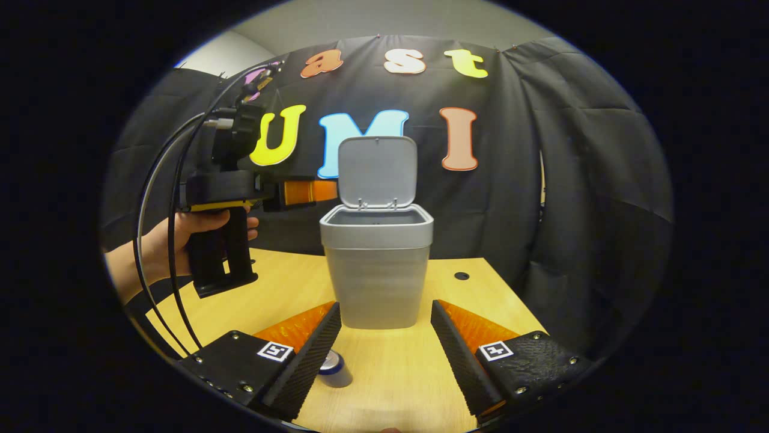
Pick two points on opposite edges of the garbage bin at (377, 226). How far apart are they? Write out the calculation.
Actual span: about 18.6 cm
Edges: (321, 232), (432, 232)
Span in pixels = 432 - 321 = 111 px
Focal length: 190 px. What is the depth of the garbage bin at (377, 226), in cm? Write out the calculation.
Depth = focal length * actual span / span in pixels = 190 * 18.6 / 111 = 31.8 cm
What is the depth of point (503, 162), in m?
0.623
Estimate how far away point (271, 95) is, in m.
0.599
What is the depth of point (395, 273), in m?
0.331
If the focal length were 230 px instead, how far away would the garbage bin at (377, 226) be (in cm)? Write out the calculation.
Depth = focal length * actual span / span in pixels = 230 * 18.6 / 111 = 38.5 cm
